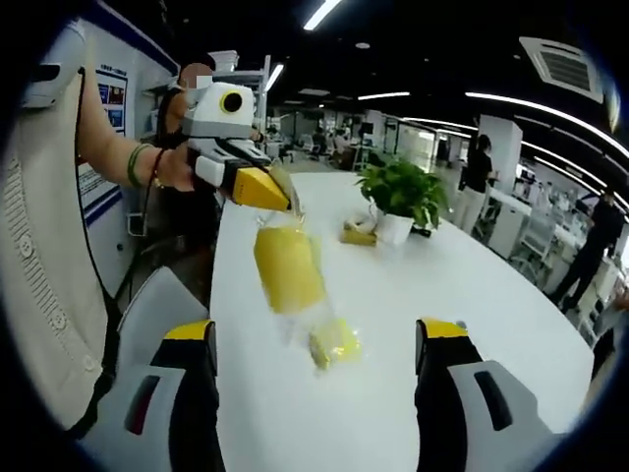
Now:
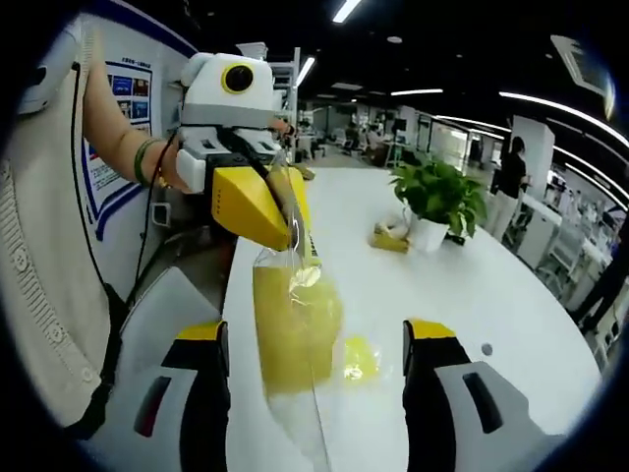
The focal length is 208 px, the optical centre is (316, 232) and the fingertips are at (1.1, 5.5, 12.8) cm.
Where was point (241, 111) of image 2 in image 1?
[233, 126]
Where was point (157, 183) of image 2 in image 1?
[153, 184]
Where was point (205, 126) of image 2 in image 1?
[207, 138]
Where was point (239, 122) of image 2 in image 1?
[231, 134]
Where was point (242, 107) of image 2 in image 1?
[233, 123]
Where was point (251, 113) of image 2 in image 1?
[240, 128]
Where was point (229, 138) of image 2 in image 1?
[227, 147]
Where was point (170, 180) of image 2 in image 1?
[166, 181]
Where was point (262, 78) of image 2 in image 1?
[248, 101]
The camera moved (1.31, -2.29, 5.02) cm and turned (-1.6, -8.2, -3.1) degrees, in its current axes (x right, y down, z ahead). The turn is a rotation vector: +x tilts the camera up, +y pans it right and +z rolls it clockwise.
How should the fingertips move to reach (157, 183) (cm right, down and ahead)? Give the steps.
In image 1: (153, 184)
Lens distortion: noticeable, but triangulation still works here
With the camera's turn undone = (153, 184) rotated by (1.6, 8.2, 3.1) degrees = (198, 175)
Parallax in x = 198 − 157 = 41 px
Pixels from centre = 198 − 316 = -118 px
Depth = (focal length × move right − pixels from centre × move ahead) ÷ parallax = (208 × 1.31 − (-118) × 5.02) ÷ 41 = (272.48 − (-592.36)) ÷ 41 = 864.84 ÷ 41 = 21.1 cm
Right of the camera ≈ -21.1 cm
Down from the camera ≈ -6.5 cm
Offset = (right, down, depth) − fingertips = (-21.1, -6.5, 21.1) − (1.1, 5.5, 12.8) = (-22.2, -12.0, 8.3) cm
Between the fingers? no
